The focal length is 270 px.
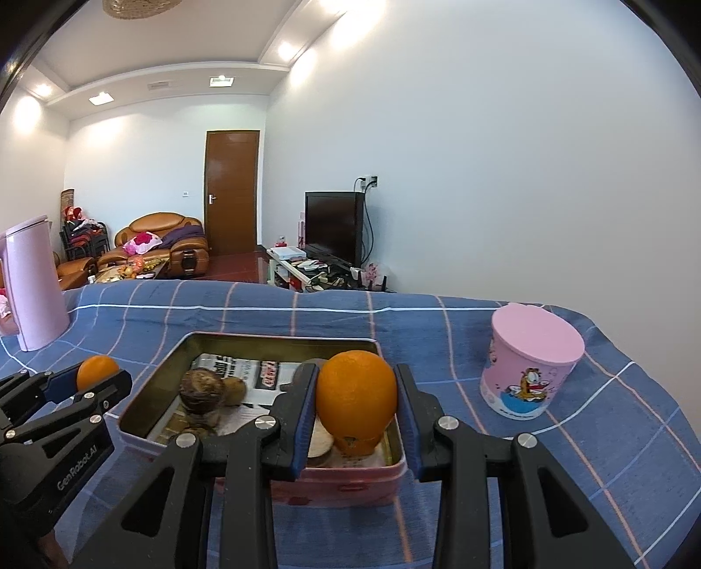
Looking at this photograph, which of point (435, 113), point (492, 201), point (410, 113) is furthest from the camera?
point (410, 113)

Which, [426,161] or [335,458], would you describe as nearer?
[335,458]

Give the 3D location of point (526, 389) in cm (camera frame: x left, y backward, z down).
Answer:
(-15.3, -19.4, 7.8)

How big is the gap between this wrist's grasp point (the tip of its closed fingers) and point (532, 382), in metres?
0.17

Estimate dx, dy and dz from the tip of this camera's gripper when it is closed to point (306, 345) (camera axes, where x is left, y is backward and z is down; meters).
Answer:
(0.048, -0.135, 0.007)

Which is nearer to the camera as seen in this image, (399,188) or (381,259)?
(399,188)

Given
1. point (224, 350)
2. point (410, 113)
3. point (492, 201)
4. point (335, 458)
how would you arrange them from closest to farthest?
1. point (335, 458)
2. point (224, 350)
3. point (492, 201)
4. point (410, 113)

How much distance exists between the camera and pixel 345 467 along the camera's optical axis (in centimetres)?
17.0

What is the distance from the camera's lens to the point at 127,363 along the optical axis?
0.24 metres

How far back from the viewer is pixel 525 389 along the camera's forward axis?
194mm

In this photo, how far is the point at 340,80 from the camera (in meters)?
1.65

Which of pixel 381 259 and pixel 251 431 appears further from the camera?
pixel 381 259

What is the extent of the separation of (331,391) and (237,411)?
0.16m

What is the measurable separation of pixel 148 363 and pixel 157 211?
13.735 ft

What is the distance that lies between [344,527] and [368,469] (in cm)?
5.3

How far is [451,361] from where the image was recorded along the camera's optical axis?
290mm

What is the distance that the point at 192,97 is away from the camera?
272.0 cm

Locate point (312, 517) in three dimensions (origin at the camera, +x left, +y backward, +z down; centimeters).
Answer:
(2.7, -13.0, 13.8)

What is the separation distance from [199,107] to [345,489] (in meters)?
4.83

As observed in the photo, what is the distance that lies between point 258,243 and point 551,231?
419.9 centimetres

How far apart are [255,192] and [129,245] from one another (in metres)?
2.18

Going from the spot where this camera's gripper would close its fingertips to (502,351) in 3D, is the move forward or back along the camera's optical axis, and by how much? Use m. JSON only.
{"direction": "forward", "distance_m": 0.080}

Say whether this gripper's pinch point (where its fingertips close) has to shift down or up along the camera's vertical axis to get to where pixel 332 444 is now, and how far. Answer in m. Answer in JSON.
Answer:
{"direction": "down", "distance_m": 0.058}

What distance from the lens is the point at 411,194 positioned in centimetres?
129.5

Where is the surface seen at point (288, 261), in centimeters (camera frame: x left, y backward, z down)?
(49.7, -201.9, -31.3)

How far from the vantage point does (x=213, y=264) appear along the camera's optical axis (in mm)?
3434

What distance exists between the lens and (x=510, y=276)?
2.978 ft
